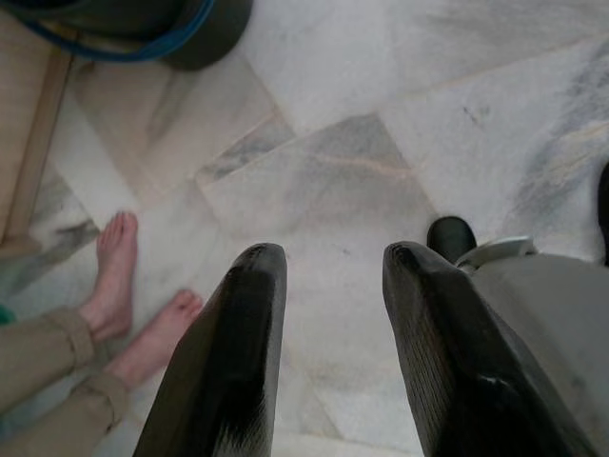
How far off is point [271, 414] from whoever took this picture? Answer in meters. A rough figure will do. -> 0.07 m
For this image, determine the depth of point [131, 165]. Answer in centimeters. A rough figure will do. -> 74 cm
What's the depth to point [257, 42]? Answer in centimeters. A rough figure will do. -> 64 cm
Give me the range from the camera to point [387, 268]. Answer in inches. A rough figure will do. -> 4 in
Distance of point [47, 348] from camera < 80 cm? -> yes
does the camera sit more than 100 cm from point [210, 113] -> no
